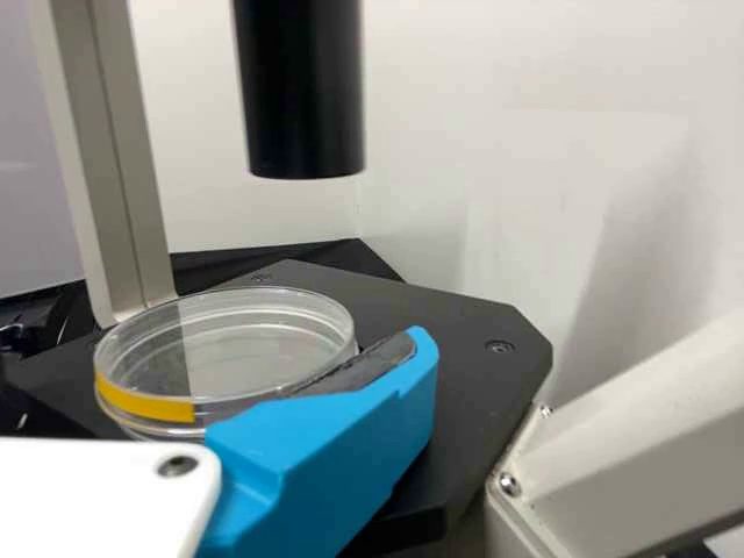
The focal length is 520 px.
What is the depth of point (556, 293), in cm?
46.5
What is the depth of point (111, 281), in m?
0.302
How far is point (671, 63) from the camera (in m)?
0.325
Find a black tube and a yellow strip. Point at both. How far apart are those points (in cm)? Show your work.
Black tube: pixel (303, 94), depth ≈ 18.4 cm
Yellow strip: pixel (145, 402), depth ≈ 16.3 cm
Gap in the image plane ≈ 11.3 cm
Depth gap = 18.4 - 16.3 = 2.1 cm
Distance = sqrt(gap in the image plane^2 + depth gap^2) = sqrt(11.3^2 + 2.1^2) = 11.5 cm
